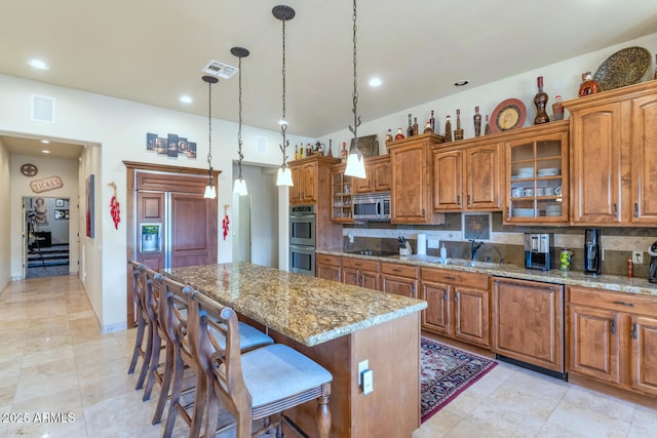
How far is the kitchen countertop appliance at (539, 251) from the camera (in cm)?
312.5
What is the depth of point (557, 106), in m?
3.146
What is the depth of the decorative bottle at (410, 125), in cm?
429.3
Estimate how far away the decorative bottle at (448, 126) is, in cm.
396.7
